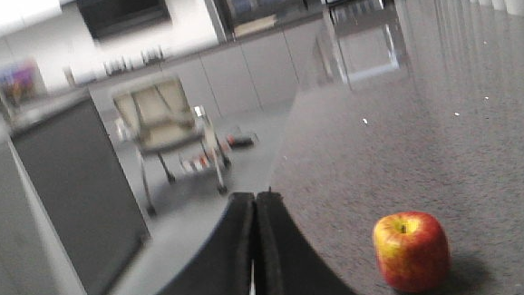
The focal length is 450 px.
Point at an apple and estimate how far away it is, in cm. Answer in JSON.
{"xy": [411, 250], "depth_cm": 39.7}
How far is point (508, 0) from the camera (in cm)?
135.4
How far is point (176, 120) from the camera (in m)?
2.757
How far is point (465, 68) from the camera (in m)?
1.033
